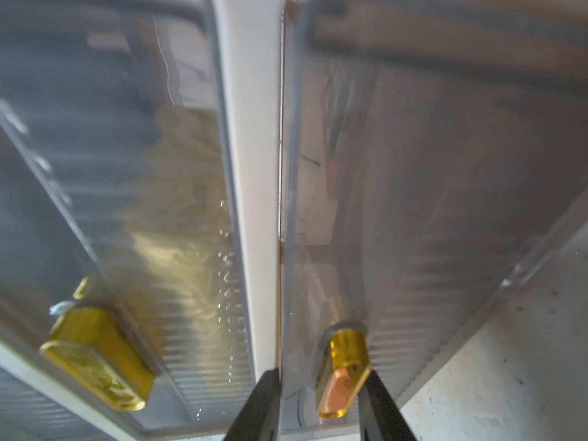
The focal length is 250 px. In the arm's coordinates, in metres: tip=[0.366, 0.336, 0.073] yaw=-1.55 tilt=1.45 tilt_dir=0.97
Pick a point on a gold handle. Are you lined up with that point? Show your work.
Gold handle: pixel (346, 366)
Where the gripper would land if lowered straight down: (323, 372)
Error right in the picture: about 0.013 m
Error up in the picture: about 0.006 m
Picture right, in the arm's axes = (cos(yaw), sin(yaw)) = (cos(-1.55), sin(-1.55)) = (0.021, -1.000)
Picture up, in the arm's axes = (-sin(yaw), cos(yaw)) = (1.000, 0.021)
Move = error right * picture right + error up * picture up = 0.013 * (0.021, -1.000) + 0.006 * (1.000, 0.021) = (0.006, -0.013) m
Goal = tip + move = (0.366, 0.336) + (0.006, -0.013) = (0.372, 0.323) m
Length of the move = sqrt(0.006^2 + (-0.013)^2) = 0.014 m
Lined up (within 0.02 m)? 0.014 < 0.02, so yes
